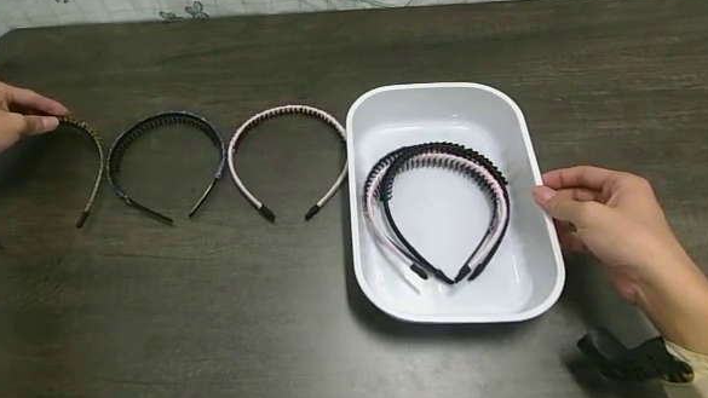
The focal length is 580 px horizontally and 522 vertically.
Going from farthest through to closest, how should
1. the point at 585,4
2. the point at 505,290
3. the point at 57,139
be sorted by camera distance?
the point at 585,4 → the point at 57,139 → the point at 505,290

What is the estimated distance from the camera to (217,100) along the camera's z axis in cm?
63.6

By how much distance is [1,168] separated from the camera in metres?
0.602

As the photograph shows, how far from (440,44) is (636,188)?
11.80 inches

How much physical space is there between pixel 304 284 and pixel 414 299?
0.327ft

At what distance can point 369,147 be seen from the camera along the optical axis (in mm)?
591

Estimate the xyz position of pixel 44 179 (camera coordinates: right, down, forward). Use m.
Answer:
(-0.333, -0.021, 0.604)

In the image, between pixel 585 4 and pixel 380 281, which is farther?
pixel 585 4

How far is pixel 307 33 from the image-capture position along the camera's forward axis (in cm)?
68.3

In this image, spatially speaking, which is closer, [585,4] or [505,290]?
[505,290]

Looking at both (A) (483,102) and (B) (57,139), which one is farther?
(B) (57,139)

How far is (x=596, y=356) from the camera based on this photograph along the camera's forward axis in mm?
482

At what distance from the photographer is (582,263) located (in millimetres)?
564

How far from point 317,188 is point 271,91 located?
14.5 cm

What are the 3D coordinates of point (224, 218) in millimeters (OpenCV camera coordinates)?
(-127, 21, 574)

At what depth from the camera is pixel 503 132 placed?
0.575 metres

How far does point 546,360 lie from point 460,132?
227 millimetres

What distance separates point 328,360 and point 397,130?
240 mm

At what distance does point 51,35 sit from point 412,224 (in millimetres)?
525

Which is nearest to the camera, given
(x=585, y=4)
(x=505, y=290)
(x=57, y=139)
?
(x=505, y=290)

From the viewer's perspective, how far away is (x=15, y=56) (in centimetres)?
66.6

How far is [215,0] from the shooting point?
2.191ft

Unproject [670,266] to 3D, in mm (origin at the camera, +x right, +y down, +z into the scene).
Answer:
(209, 46, 427)
